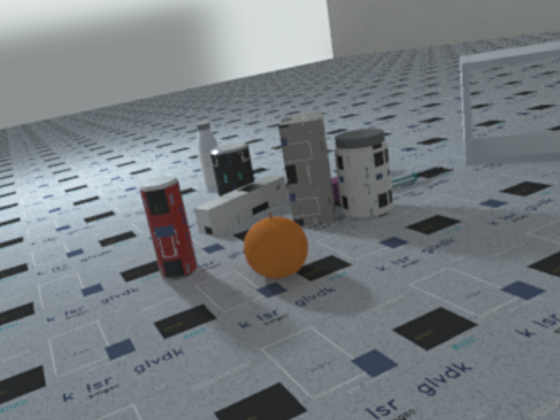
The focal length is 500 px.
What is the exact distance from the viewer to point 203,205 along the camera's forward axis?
0.831m

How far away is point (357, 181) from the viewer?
75.8cm

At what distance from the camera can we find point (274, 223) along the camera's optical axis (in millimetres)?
609

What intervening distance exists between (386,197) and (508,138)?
16.97 inches

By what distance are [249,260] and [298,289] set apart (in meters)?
0.069

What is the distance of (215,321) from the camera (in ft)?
1.812

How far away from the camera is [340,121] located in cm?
167.8

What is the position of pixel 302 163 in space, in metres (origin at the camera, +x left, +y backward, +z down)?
(-0.034, -0.763, -0.071)

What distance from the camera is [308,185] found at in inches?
30.47

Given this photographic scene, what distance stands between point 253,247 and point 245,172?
354mm

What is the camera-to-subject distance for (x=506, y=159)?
94.3cm

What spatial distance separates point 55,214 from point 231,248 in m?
0.581

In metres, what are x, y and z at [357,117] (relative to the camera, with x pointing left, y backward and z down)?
(-0.256, -1.695, -0.307)

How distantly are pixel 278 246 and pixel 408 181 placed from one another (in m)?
0.400

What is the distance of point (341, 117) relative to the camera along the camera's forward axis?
5.749 ft

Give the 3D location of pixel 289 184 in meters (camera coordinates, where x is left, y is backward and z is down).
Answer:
(-0.014, -0.776, -0.039)

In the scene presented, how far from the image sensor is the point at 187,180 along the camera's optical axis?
1.228m
